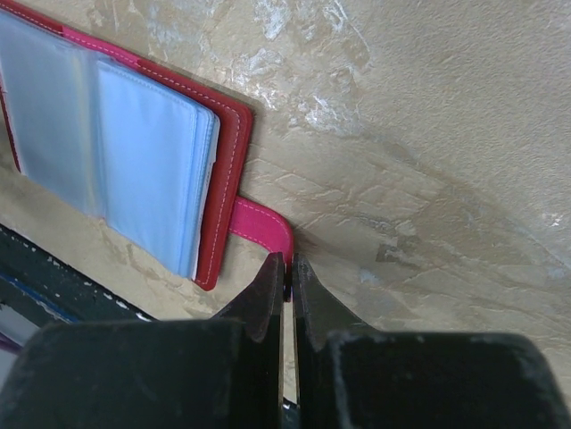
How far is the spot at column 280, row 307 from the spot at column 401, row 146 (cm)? Roughly 7.1 cm
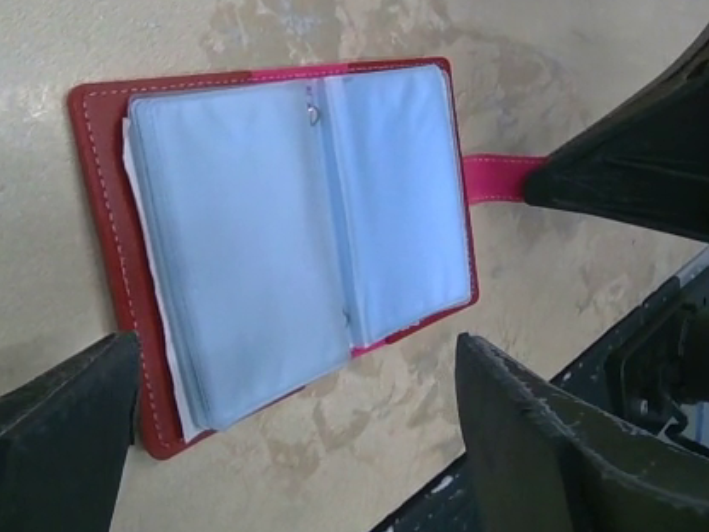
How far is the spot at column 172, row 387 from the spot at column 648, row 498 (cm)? Roughly 14.4 cm
